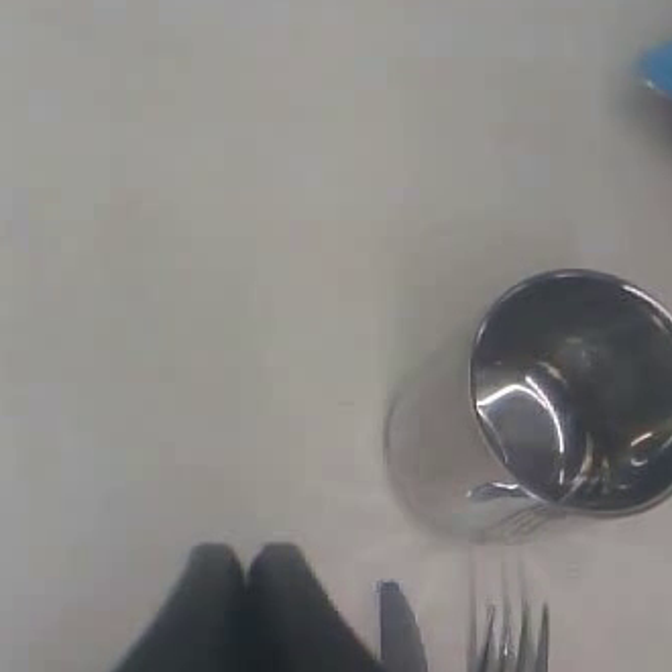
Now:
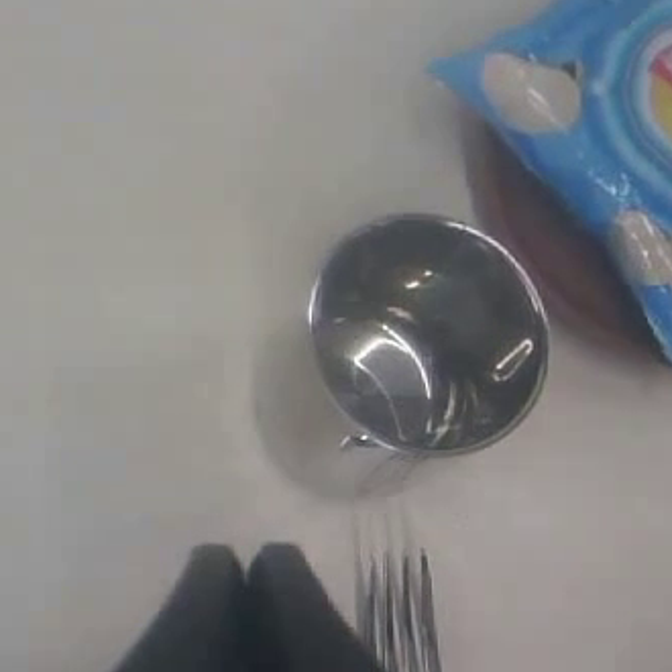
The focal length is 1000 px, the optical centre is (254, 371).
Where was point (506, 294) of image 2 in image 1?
[666, 365]
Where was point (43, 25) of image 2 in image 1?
[216, 48]
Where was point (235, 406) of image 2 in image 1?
[367, 439]
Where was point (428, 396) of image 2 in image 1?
[561, 451]
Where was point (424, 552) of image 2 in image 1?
[546, 607]
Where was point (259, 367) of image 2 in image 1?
[394, 404]
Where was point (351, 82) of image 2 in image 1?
[508, 130]
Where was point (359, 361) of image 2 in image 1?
[494, 409]
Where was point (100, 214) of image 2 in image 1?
[254, 238]
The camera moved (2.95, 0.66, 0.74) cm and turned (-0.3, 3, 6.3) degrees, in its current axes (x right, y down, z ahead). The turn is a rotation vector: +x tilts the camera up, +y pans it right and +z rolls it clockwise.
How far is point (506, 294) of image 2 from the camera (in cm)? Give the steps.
Match in image 1: (666, 365)
Lens distortion: small
Corrected for the turn = (666, 365) rotated by (0.3, -3, -6.3) degrees = (603, 318)
Parallax in x = 603 - 506 = 97 px
Pixels from centre = 603 - 254 = 349 px
Depth = (focal length * move right - pixels from centre * move ahead) / parallax = (1000 * 2.95 - 349 * 0.74) / 97 = (2950 - 258.26) / 97 = 2691.74 / 97 = 27.7 cm
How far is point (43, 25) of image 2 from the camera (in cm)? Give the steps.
Match in image 1: (216, 48)
Lens distortion: small
Corrected for the turn = (216, 48) rotated by (0.3, -3, -6.3) degrees = (128, 50)
Parallax in x = 128 - 43 = 85 px
Pixels from centre = 128 - 254 = -126 px
Depth = (focal length * move right - pixels from centre * move ahead) / parallax = (1000 * 2.95 - (-126) * 0.74) / 85 = (2950 - (-93.24)) / 85 = 3043.24 / 85 = 35.8 cm
